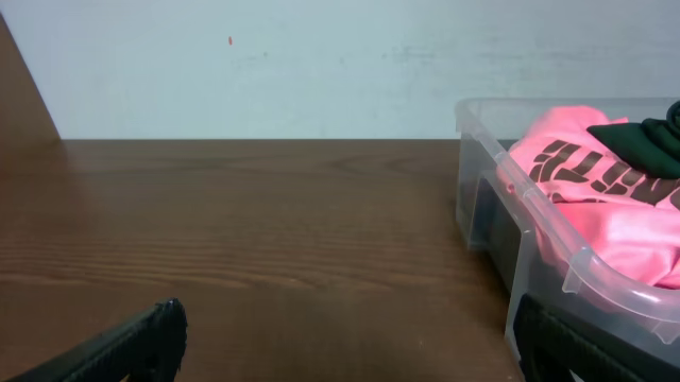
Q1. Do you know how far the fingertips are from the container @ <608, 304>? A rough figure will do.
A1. 5in

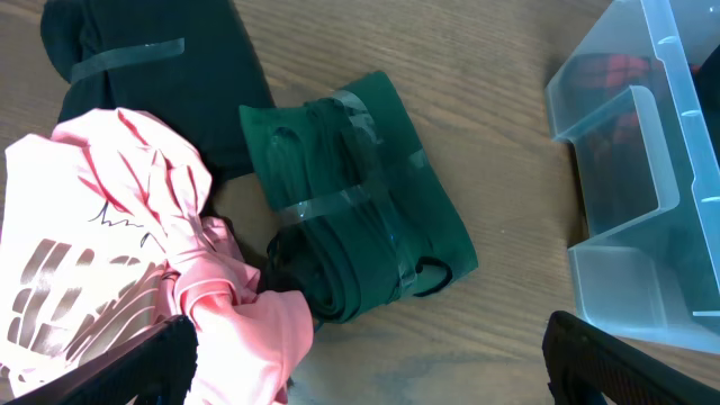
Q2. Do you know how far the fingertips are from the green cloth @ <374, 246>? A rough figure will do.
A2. 6in

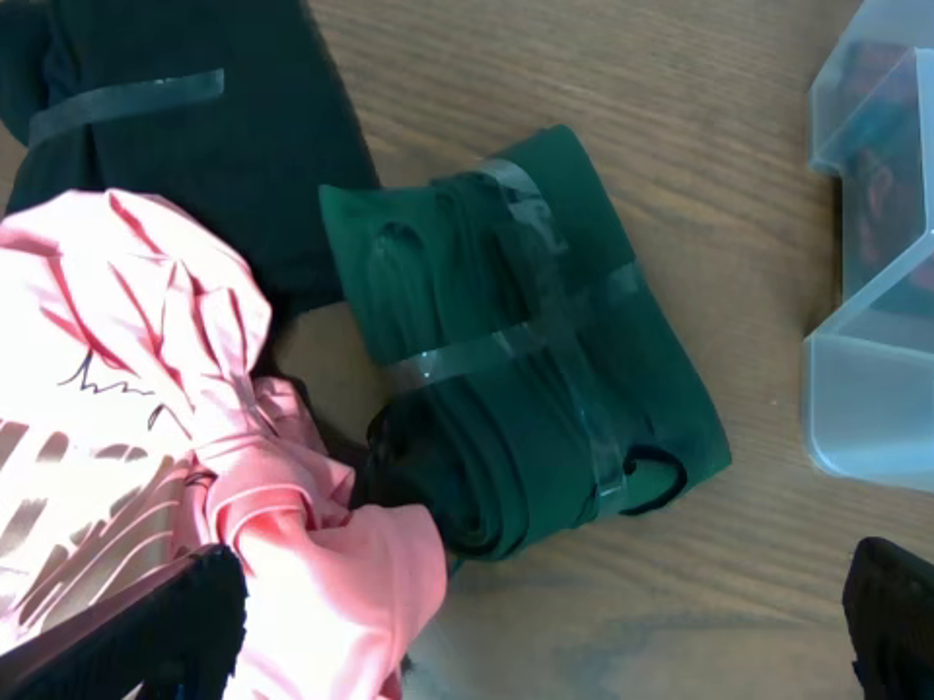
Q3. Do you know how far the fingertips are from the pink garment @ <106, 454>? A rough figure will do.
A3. 8in

